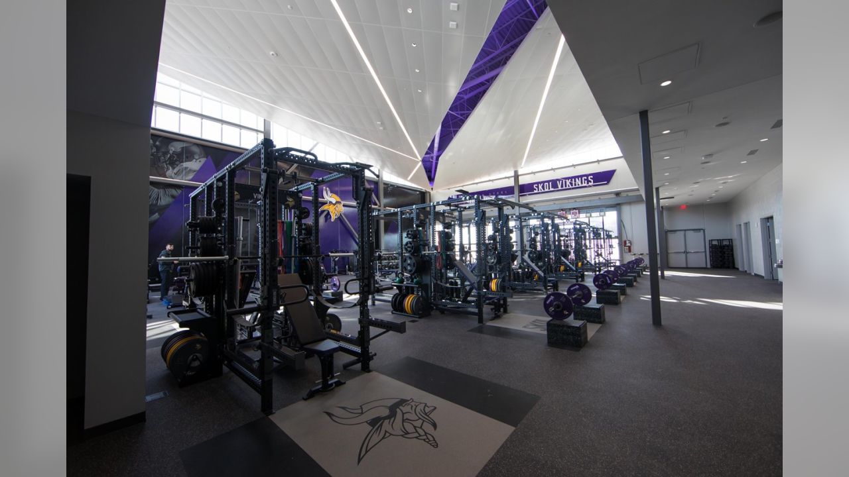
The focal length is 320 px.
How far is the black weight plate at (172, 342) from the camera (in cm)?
302.7
